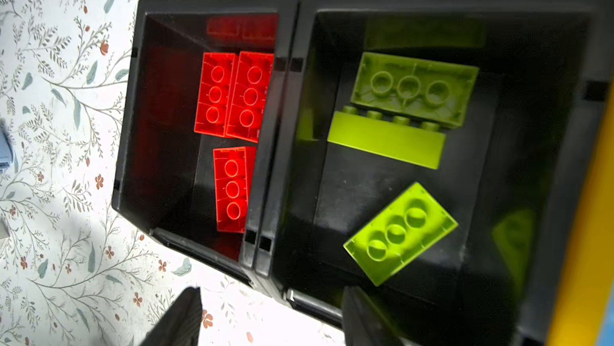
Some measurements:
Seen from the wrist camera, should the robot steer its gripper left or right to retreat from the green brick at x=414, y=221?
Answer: Left.
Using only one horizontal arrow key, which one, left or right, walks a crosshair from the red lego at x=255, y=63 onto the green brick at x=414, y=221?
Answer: Right.
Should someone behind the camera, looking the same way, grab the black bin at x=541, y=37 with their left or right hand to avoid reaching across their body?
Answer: Right.
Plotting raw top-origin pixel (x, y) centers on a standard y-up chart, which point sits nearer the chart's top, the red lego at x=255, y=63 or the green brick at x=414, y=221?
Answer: The green brick.
